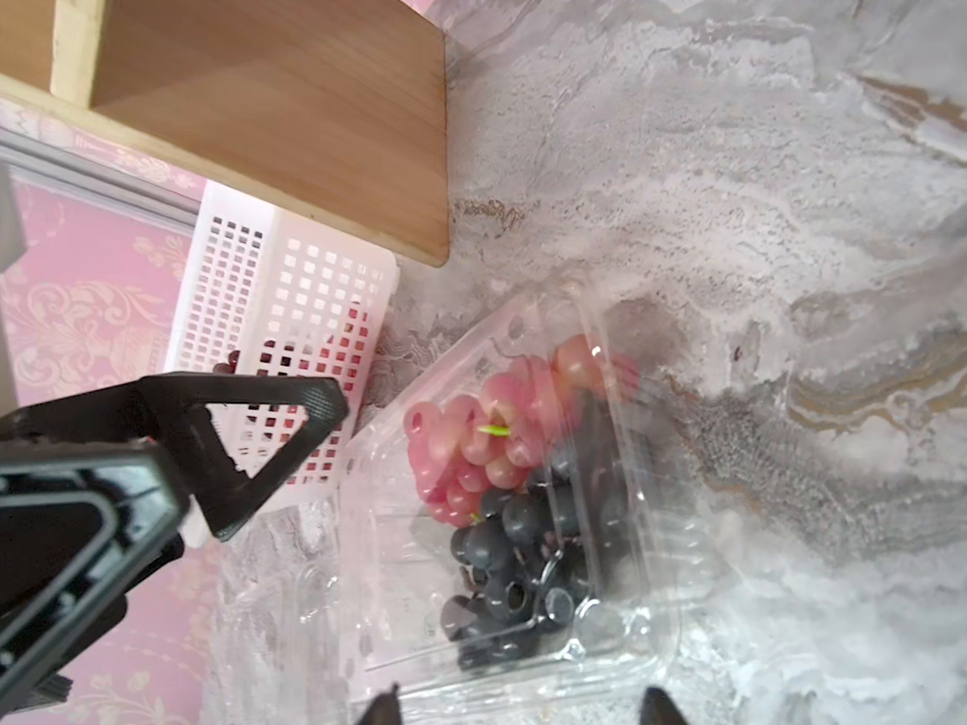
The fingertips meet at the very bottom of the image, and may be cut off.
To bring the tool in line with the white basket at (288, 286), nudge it left.
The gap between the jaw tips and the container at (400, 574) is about 28.1 cm.
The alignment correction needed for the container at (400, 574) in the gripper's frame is 7.6 cm to the left and 16.4 cm down.
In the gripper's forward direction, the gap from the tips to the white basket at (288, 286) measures 28.9 cm.
